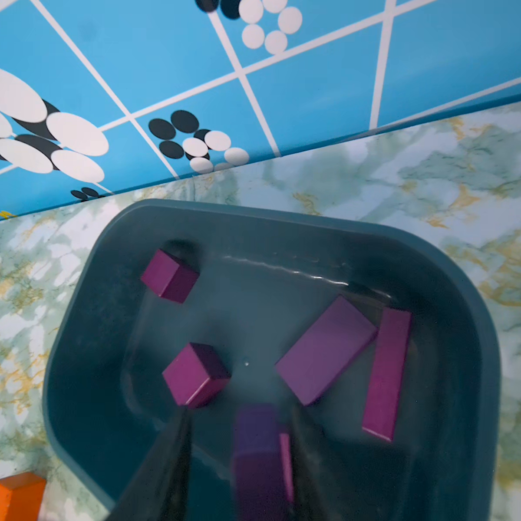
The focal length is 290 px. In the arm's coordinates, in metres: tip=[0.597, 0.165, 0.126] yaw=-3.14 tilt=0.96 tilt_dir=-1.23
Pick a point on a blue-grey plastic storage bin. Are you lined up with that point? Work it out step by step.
Blue-grey plastic storage bin: at (87, 315)
Where the gripper would land if lowered straight down: (303, 409)
Gap right in the image: about -0.149 m
Gap up in the image: about 0.056 m
Image right, in the arm's axes = (cos(yaw), sin(yaw)) = (cos(-3.14), sin(-3.14)) = (-1.000, -0.002)
Image up, in the arm's axes = (-sin(yaw), cos(yaw)) = (0.002, -1.000)
Move = gap right * image right + gap up * image up = -0.149 * (-1.000, -0.002) + 0.056 * (0.002, -1.000) = (0.149, -0.056) m
New position = tip + move = (0.597, 0.165) + (0.149, -0.056) = (0.746, 0.109) m
Distance to move = sqrt(0.149^2 + (-0.056)^2) = 0.159 m
Lined up (within 0.02 m)? 0.159 >= 0.02, so no
